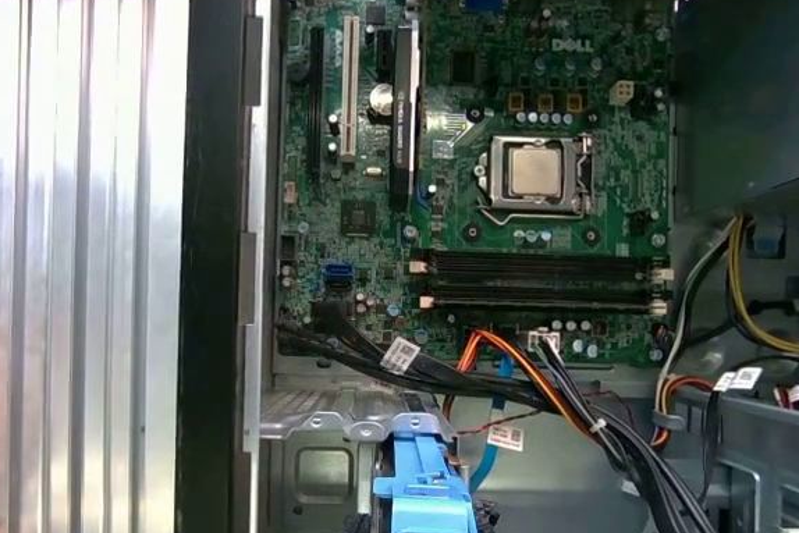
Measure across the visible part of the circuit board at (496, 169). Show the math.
True size ≈ 24.4 cm
Edges: (282, 163), (669, 174)
Apparent size = √((669 - 282)² + (174 - 163)²) = 387 px
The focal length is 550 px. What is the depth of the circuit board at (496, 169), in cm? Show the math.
Distance = focal length × true size / apparent size = 550 × 24.4 / 387 = 34.7 cm
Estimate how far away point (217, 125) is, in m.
0.185
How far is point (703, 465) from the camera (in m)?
0.277
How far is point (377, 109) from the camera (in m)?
0.338
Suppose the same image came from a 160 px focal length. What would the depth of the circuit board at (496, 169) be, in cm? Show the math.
Distance = focal length × true size / apparent size = 160 × 24.4 / 387 = 10.1 cm
